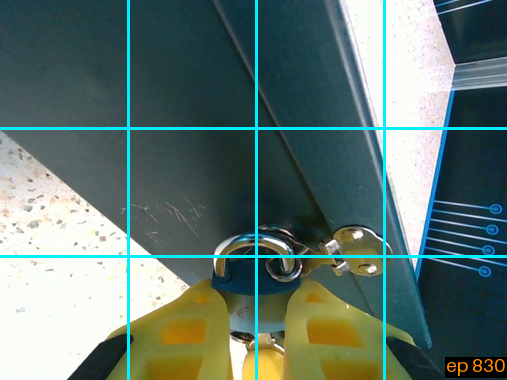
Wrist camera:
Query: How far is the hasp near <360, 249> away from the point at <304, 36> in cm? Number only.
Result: 5.2
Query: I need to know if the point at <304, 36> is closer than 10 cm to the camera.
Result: Yes.
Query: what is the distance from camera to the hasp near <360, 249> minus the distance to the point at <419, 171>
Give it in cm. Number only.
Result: -41.3
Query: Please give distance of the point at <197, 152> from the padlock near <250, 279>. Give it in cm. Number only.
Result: 3.8
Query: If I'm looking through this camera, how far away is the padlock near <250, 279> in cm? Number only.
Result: 8.3
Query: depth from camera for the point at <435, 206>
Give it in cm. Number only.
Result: 60.2
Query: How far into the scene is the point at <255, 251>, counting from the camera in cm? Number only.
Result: 8.7
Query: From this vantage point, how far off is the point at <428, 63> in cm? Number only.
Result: 46.2
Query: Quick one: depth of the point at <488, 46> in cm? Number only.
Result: 54.0
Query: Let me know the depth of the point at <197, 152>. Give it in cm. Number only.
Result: 6.5
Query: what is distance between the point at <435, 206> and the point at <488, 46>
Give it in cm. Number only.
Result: 29.7
